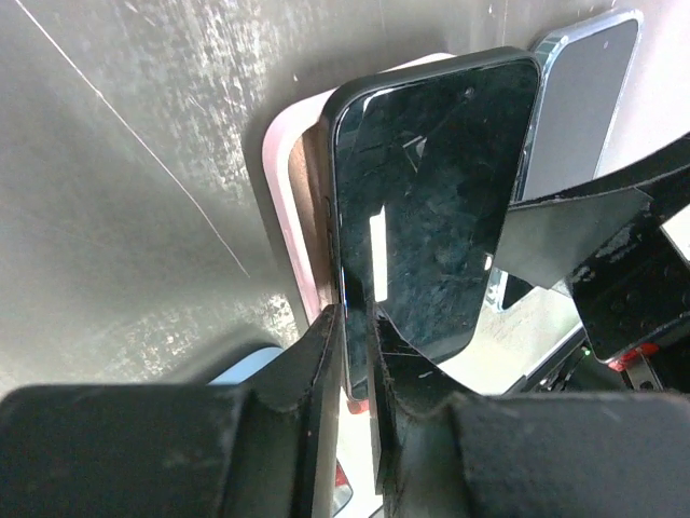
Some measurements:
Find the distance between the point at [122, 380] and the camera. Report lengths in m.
0.123 m.
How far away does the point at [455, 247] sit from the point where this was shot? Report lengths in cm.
15.8 cm.
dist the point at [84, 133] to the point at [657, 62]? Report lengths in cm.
29.3 cm.
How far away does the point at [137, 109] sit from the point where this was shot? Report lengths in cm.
9.2 cm.
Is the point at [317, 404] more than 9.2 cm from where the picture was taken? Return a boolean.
False
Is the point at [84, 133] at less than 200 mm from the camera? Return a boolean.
True
